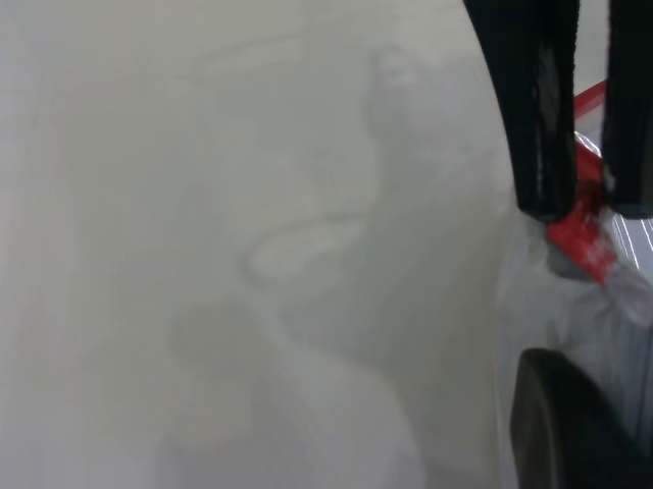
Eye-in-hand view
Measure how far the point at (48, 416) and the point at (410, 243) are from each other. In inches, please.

The actual distance between the point at (48, 416) and the point at (410, 243) is close to 7.4 inches.

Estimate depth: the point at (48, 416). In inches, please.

By my estimate, the point at (48, 416) is 10.5 inches from the camera.

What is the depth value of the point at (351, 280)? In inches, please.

From the lens, the point at (351, 280) is about 12.3 inches away.

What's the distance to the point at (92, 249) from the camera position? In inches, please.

The image puts the point at (92, 249) at a depth of 13.0 inches.

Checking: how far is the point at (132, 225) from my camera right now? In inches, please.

The camera depth at the point at (132, 225) is 13.4 inches.

